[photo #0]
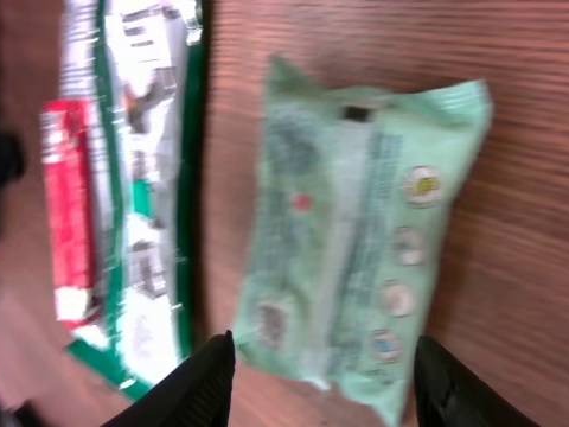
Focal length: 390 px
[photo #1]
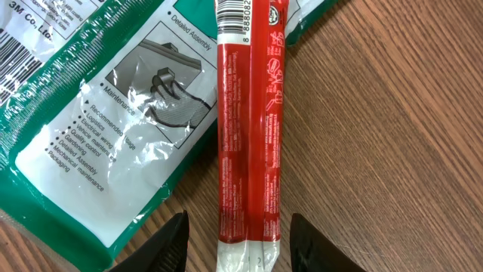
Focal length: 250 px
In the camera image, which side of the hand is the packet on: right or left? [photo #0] right
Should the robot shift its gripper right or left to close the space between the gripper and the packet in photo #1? left
